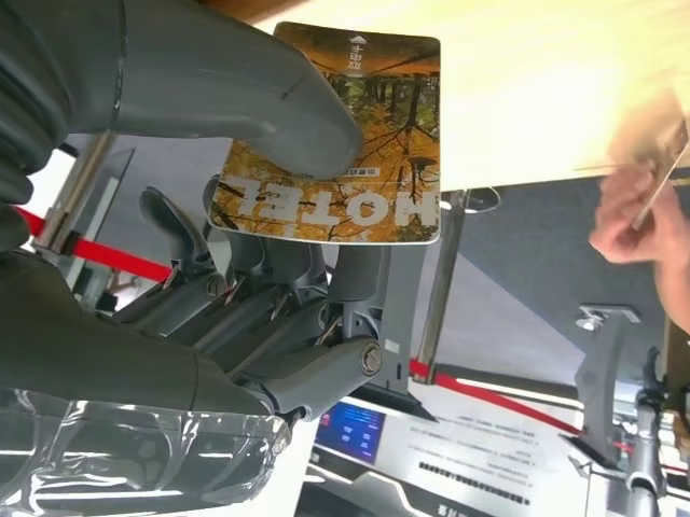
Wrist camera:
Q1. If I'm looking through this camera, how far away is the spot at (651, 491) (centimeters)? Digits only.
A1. 140.1

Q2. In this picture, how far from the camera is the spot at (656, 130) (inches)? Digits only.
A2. 15.5

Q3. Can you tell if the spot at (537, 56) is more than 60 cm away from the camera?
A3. no

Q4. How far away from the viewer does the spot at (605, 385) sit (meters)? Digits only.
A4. 2.453

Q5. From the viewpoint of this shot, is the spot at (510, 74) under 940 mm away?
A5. yes

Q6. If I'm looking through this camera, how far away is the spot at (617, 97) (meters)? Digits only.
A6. 0.371

